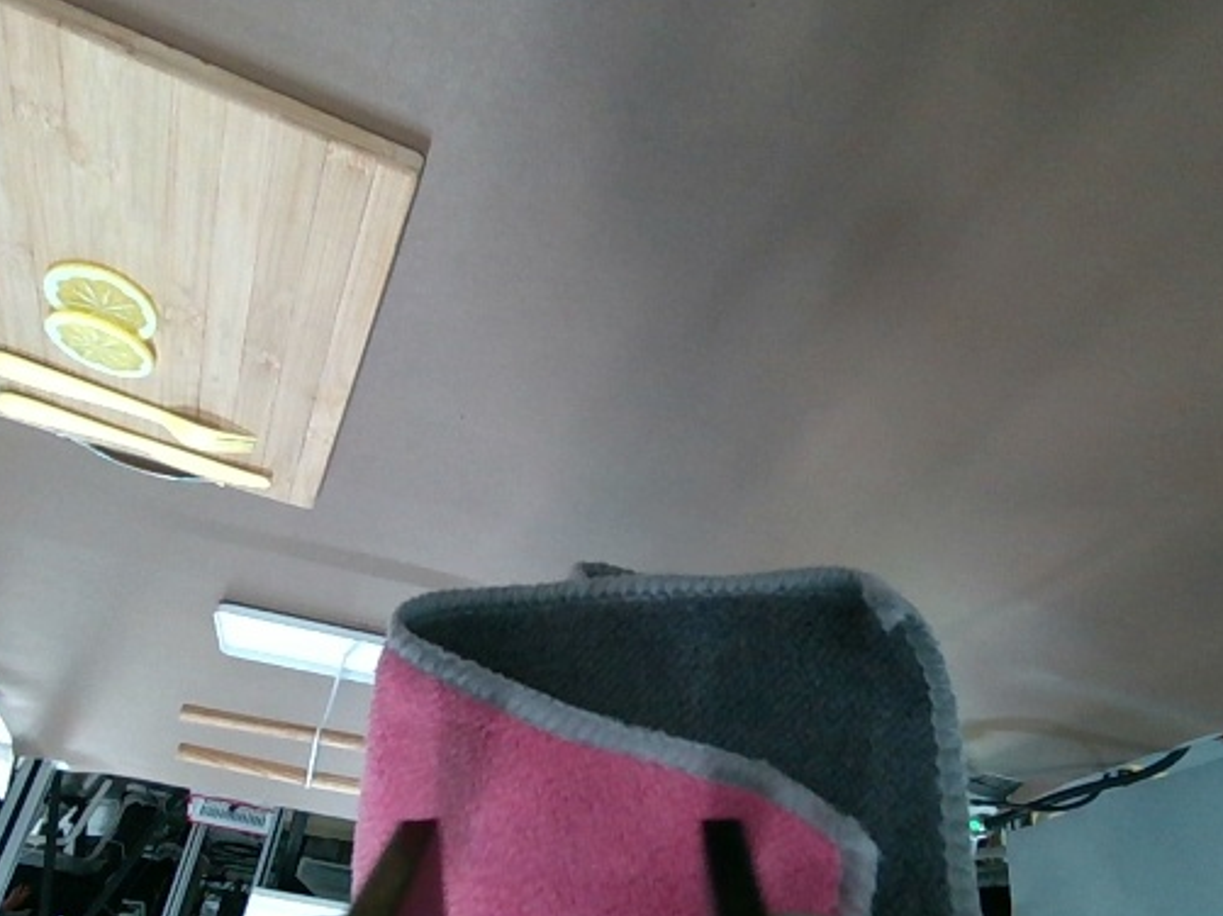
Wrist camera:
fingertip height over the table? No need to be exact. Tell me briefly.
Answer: The drop is 13 inches.
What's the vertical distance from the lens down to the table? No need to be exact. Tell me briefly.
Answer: It's 14 inches up.
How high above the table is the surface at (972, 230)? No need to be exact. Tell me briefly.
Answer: It's 0 inches up.
